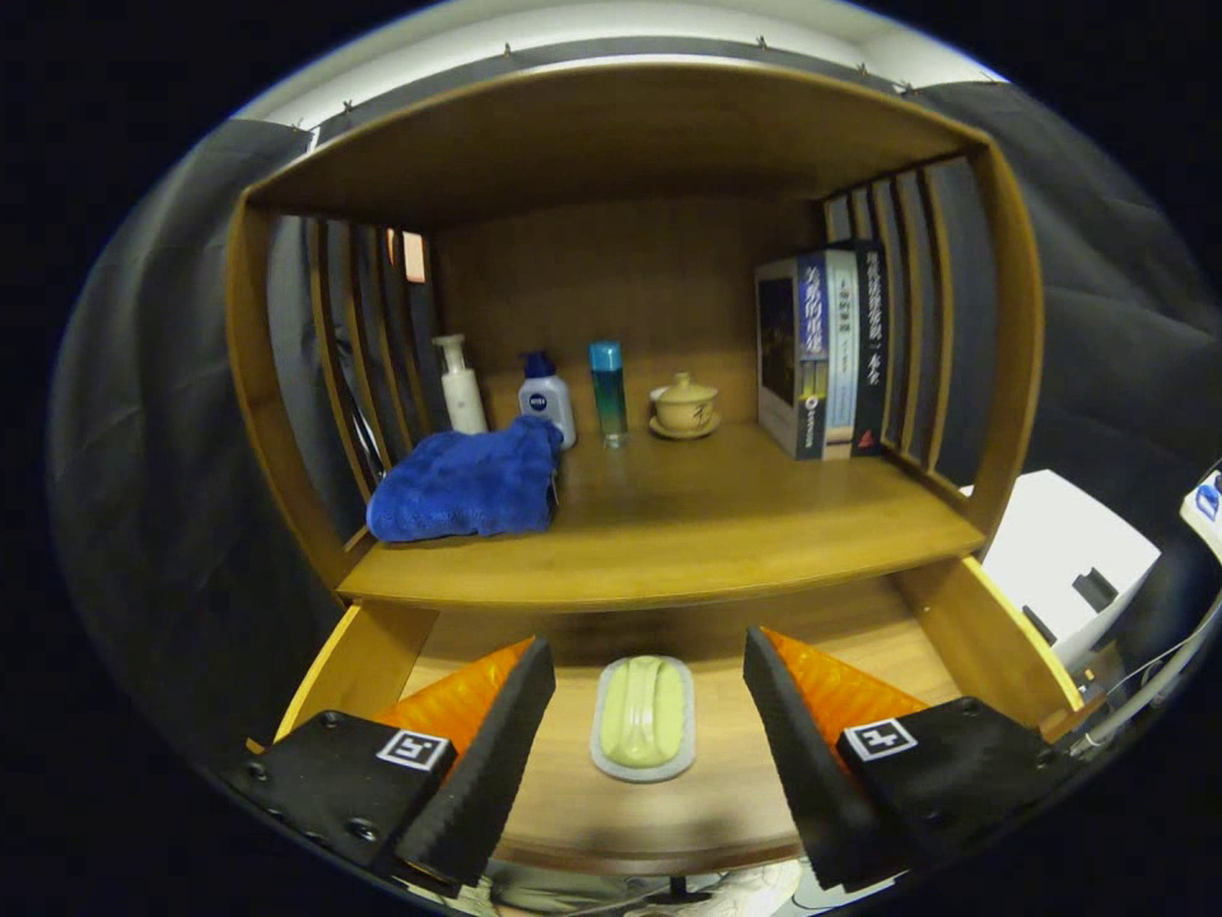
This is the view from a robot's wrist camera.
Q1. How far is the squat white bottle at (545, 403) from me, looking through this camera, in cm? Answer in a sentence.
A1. Along the camera's viewing axis, the squat white bottle at (545, 403) is 48.7 centimetres out.

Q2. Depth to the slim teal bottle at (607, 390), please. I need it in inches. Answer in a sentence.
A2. Looking through the camera, the slim teal bottle at (607, 390) is about 19.0 inches away.

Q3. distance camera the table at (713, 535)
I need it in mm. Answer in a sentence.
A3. The table at (713, 535) lies at roughly 320 millimetres from the camera.

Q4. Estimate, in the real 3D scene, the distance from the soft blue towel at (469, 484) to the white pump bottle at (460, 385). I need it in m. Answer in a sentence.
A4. The real-world distance between the soft blue towel at (469, 484) and the white pump bottle at (460, 385) is approximately 0.218 metres.

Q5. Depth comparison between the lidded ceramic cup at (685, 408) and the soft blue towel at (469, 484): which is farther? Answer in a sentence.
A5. As for the lidded ceramic cup at (685, 408) and the soft blue towel at (469, 484), the farther away is the lidded ceramic cup.

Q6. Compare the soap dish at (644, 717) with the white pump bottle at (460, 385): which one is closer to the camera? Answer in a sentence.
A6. Of the soap dish at (644, 717) and the white pump bottle at (460, 385), the camera is closer to the soap dish.

